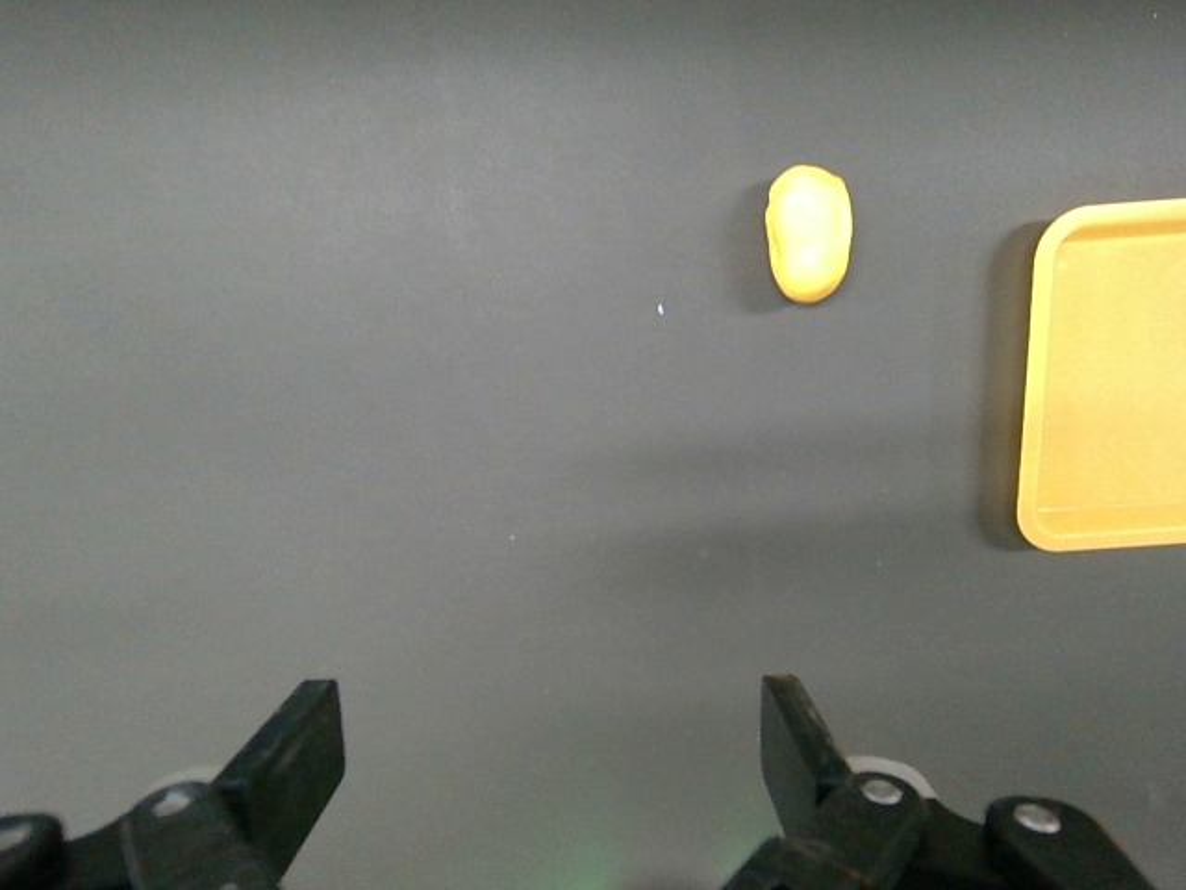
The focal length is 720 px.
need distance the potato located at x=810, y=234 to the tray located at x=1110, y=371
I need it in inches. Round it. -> 10 inches
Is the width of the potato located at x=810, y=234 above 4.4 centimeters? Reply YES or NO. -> YES
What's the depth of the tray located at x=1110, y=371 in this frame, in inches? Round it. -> 22 inches
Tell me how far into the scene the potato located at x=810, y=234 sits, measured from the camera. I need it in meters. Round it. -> 0.50 meters
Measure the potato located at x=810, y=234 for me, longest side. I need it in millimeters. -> 94 millimeters
